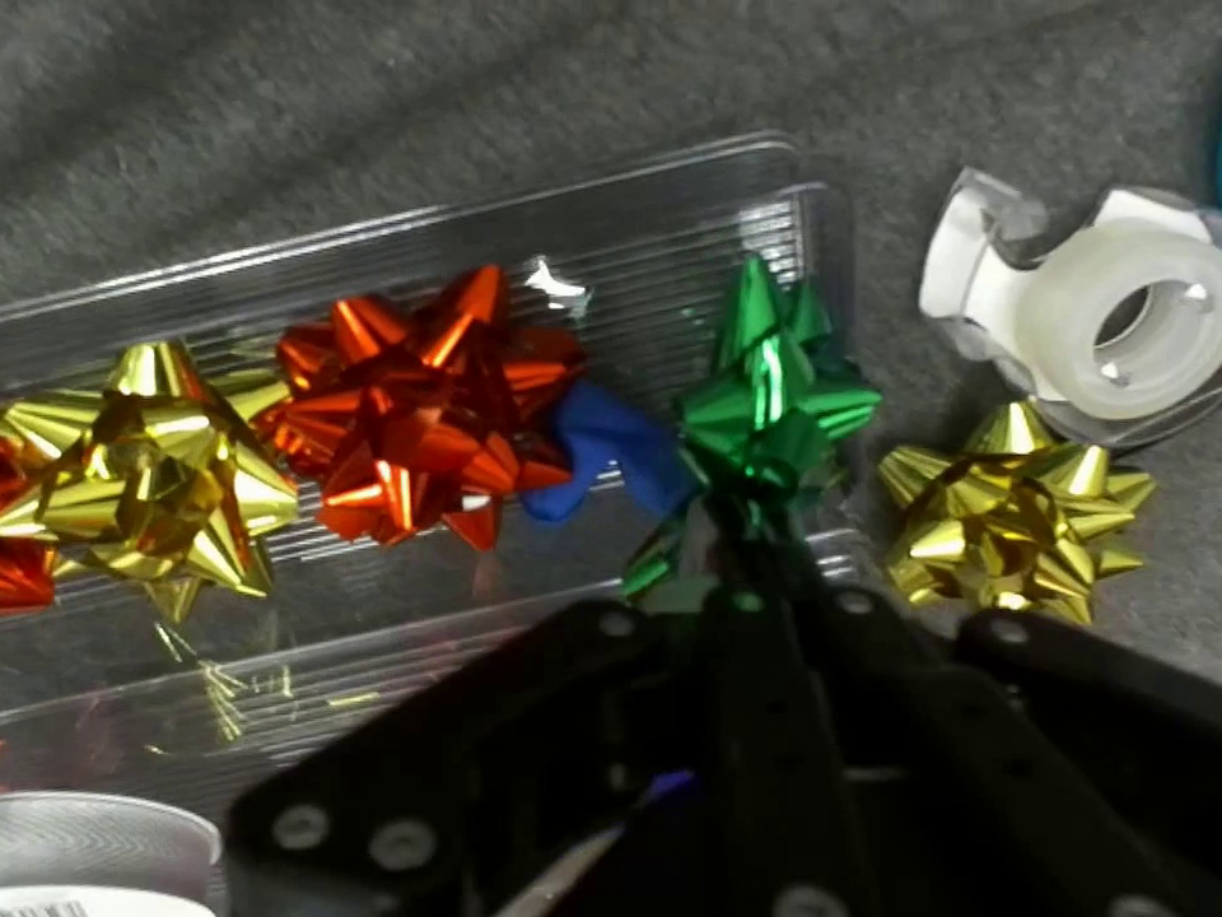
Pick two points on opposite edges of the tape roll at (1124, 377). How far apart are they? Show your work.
True span ~ 4.3 cm
Edges: (1084, 412), (1174, 232)
Span in the image = sqrt((1174 - 1084)**2 + (412 - 232)**2) = 201 px
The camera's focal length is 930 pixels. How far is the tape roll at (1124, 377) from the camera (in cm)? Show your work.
Distance from the camera = focal length * true span / span in the image = 930 * 4.3 / 201 = 19.9 cm
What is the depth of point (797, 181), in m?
0.205
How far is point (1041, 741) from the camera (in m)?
0.093
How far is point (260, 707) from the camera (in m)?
0.259
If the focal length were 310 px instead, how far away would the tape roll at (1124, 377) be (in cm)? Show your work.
Distance from the camera = focal length * true span / span in the image = 310 * 4.3 / 201 = 6.6 cm
